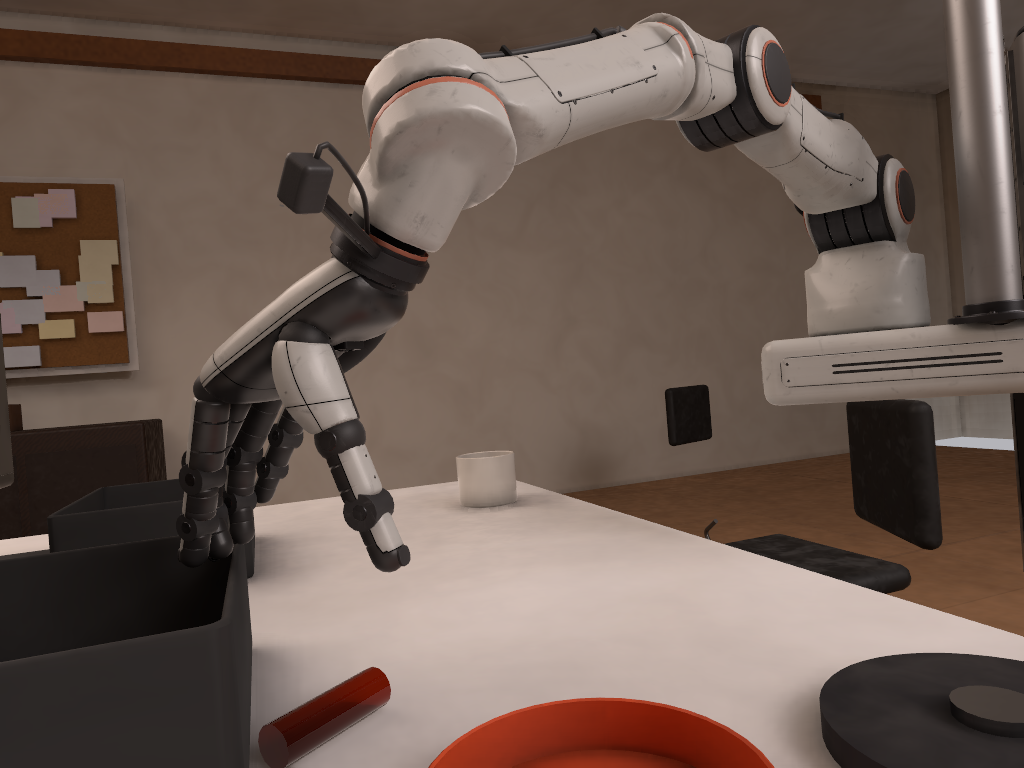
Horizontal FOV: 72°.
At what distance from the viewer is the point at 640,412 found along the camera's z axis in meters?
6.030

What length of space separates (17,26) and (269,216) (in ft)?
6.237

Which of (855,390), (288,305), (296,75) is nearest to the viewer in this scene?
(288,305)

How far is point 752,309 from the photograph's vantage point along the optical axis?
254.21 inches

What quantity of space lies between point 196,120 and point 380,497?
17.314ft

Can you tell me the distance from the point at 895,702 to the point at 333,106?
5518 mm

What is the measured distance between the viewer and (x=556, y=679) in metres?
0.520

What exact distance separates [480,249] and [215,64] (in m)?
2.259

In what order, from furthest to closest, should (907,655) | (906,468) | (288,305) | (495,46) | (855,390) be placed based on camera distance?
(495,46)
(906,468)
(855,390)
(907,655)
(288,305)

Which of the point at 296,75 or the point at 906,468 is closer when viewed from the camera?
the point at 906,468

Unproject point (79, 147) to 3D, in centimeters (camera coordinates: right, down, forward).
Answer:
(-286.8, -156.8, 463.2)

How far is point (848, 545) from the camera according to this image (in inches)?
138.74

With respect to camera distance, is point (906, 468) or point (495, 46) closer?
point (906, 468)

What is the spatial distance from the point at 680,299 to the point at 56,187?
186.46 inches

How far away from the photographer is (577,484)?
5.811 m

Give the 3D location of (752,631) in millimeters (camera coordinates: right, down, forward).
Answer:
(200, 206, 582)

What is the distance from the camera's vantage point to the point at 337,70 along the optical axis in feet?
16.860

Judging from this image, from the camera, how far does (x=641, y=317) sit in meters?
6.055

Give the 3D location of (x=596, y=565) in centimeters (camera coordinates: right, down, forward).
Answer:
(9.9, 21.3, 82.1)

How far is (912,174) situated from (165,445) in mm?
7378

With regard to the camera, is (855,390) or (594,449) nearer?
(855,390)

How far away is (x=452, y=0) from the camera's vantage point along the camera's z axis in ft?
15.745

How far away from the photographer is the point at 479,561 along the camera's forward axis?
0.882 meters
